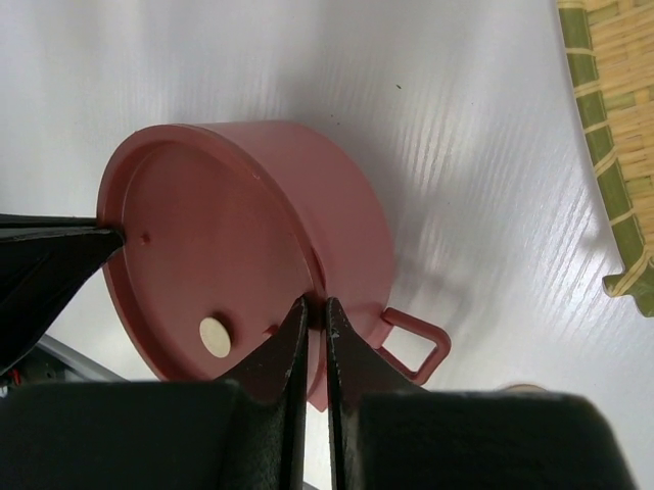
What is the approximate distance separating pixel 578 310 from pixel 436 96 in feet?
0.418

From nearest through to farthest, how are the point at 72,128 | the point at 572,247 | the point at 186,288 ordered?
the point at 572,247 < the point at 186,288 < the point at 72,128

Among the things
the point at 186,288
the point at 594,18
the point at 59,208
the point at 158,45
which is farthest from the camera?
the point at 59,208

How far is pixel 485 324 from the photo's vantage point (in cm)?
21.9

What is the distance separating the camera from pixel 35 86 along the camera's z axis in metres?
0.301

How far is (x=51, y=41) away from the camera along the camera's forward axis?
0.921 feet

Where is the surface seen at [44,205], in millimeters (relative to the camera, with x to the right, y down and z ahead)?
(-244, -37, 342)

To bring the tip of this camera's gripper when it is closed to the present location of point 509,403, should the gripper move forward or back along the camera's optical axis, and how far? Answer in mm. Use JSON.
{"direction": "back", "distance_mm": 116}

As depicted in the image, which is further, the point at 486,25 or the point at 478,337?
the point at 478,337

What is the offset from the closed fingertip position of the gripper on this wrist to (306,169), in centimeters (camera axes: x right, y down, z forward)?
(-0.5, -5.3, 2.0)

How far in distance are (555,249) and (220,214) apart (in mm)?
162

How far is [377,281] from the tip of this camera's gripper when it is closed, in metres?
0.049

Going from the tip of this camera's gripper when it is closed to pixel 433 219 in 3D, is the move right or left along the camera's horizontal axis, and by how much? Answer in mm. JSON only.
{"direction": "right", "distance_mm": 60}

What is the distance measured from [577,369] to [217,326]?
7.40 inches

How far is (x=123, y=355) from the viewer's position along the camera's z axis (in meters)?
0.367

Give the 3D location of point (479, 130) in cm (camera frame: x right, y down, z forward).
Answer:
(7.3, -5.7, 19.0)

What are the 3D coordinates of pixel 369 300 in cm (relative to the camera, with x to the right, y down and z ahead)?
(1.9, 2.4, 18.4)

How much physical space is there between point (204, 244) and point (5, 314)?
91mm

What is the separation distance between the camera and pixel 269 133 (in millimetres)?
182

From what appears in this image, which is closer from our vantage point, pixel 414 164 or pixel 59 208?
pixel 414 164

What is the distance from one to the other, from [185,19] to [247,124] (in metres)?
0.097

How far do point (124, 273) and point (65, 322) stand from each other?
22.3 cm

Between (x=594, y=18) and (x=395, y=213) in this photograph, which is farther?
(x=395, y=213)

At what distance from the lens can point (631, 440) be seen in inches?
8.15

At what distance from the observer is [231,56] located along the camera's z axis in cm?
23.0

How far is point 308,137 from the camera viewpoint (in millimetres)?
201

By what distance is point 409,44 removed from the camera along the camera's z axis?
0.626 ft
